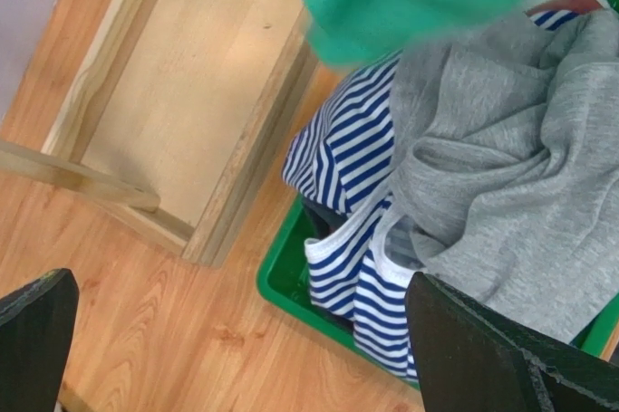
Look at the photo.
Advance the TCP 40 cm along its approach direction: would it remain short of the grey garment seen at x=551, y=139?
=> No
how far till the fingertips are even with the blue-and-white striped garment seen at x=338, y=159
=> The approach-axis offset between the TCP and the blue-and-white striped garment seen at x=338, y=159 is 206 mm.
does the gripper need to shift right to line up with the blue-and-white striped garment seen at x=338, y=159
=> Yes
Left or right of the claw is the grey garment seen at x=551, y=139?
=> The grey garment seen at x=551, y=139 lies to the gripper's right.
